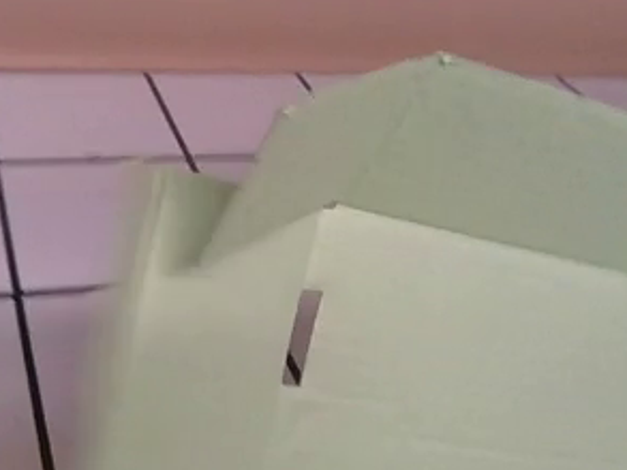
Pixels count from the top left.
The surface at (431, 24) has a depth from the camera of 61.6 centimetres.
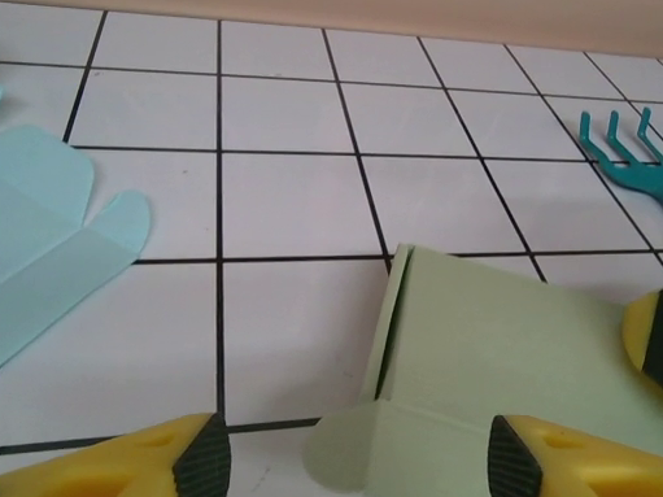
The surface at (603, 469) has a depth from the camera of 6.9 centimetres.
